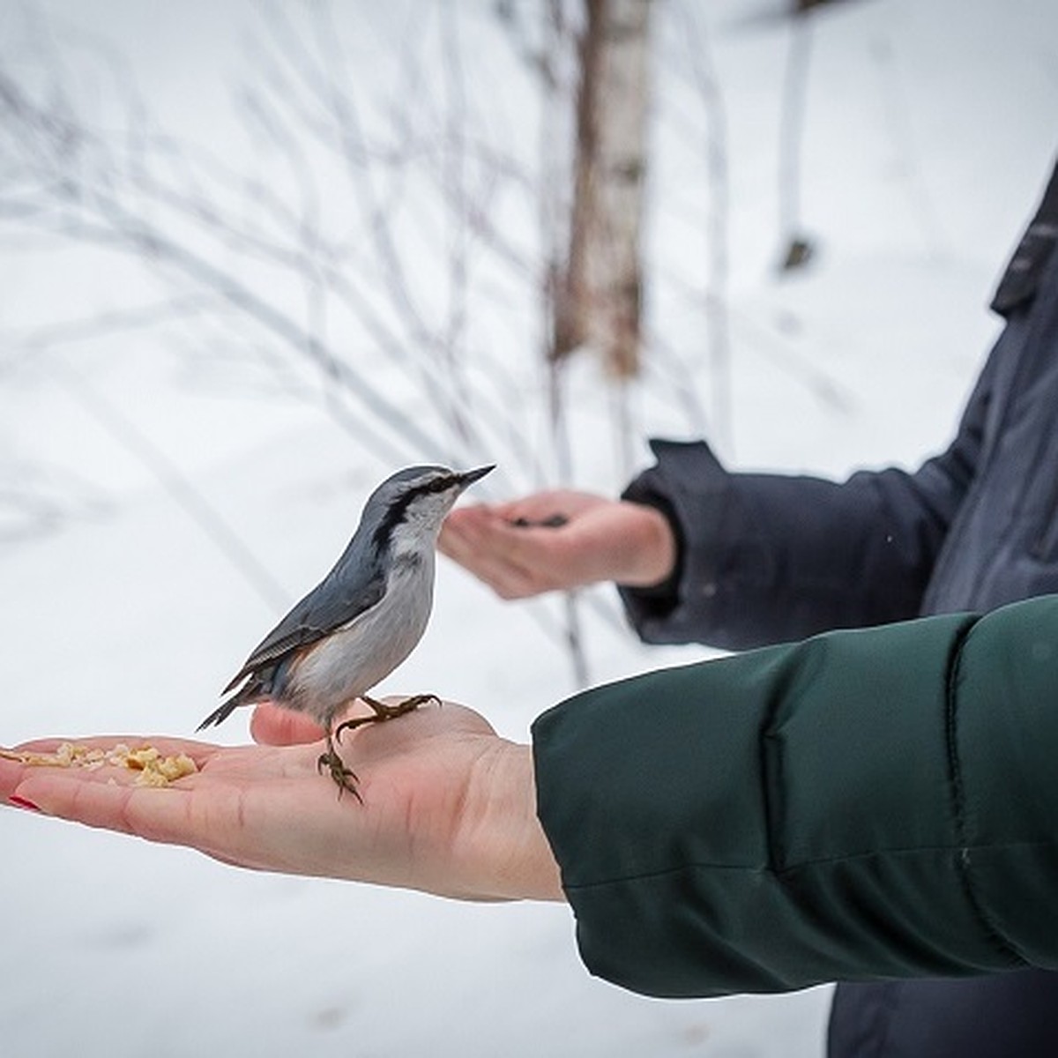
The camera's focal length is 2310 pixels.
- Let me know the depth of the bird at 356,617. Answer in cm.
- roughly 75.1 centimetres
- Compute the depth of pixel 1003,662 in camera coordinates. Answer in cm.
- roughly 69.3 centimetres
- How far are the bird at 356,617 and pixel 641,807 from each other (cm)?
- roughly 11.4 centimetres
